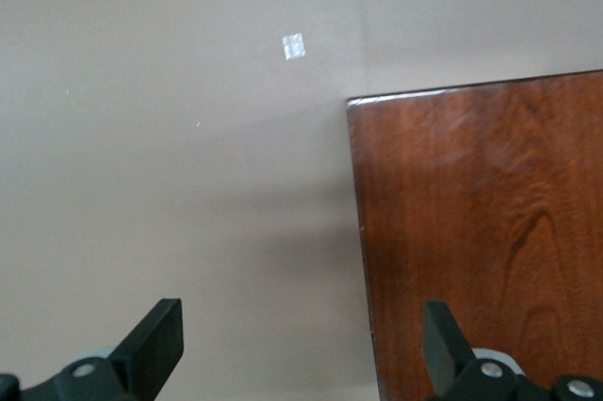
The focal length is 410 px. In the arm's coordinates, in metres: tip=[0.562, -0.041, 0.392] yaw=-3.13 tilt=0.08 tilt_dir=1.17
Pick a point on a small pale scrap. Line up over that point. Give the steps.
Small pale scrap: pixel (295, 48)
Going straight down, the gripper lands at: (331, 155)
Error right in the picture ≈ -0.045 m
Error up in the picture ≈ 0.143 m
Picture right, in the arm's axes = (cos(yaw), sin(yaw)) = (cos(-3.13), sin(-3.13)) = (-1.000, -0.012)
Picture up, in the arm's axes = (-sin(yaw), cos(yaw)) = (0.012, -1.000)
Move = error right × picture right + error up × picture up = -0.045 × (-1.000, -0.012) + 0.143 × (0.012, -1.000) = (0.047, -0.142) m
Goal = tip + move = (0.562, -0.041) + (0.047, -0.142) = (0.609, -0.183) m
Distance to move = √(0.047² + (-0.142)²) = 0.150 m
Lined up to begin with (within 0.02 m)? 0.150 ≥ 0.02, so no
